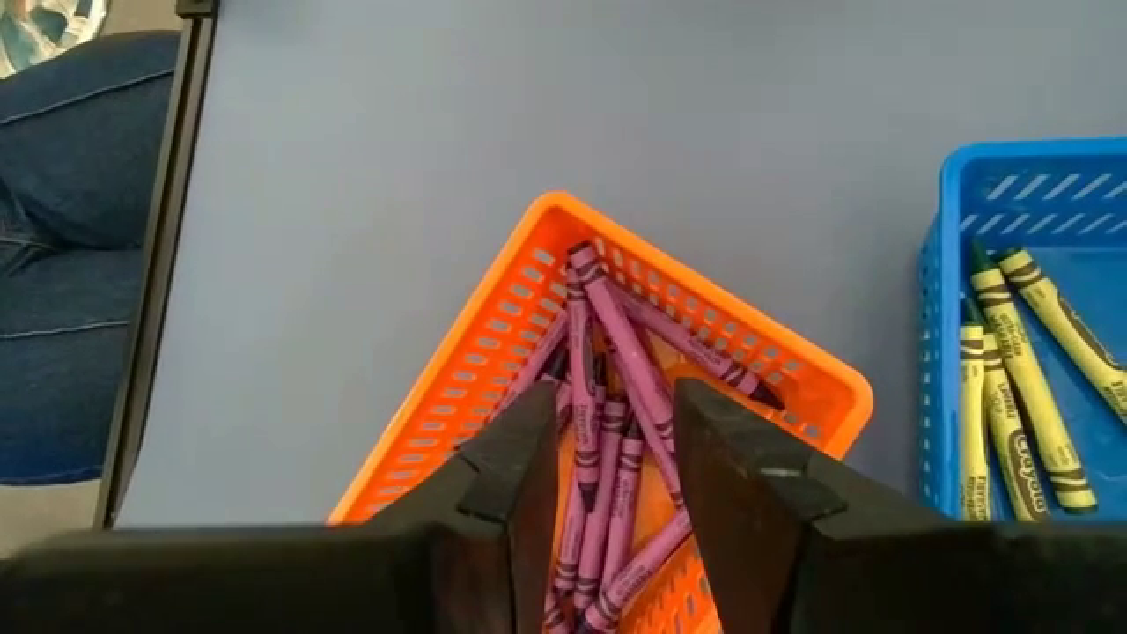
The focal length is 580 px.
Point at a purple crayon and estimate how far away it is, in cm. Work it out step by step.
Location: (581, 353)
Edges: (578, 282), (590, 510)
Apparent span = √((590 - 578)² + (510 - 282)²) = 228 px
Actual span ≈ 8.4 cm
Depth = focal length × actual span / apparent span = 580 × 8.4 / 228 = 21.4 cm
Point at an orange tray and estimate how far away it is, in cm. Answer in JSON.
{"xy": [511, 310], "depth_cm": 19.9}
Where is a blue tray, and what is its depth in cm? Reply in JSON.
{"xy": [1031, 194], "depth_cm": 16.3}
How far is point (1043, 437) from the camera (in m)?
0.179
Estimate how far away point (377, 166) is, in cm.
26.3
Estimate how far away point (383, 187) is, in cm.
26.2
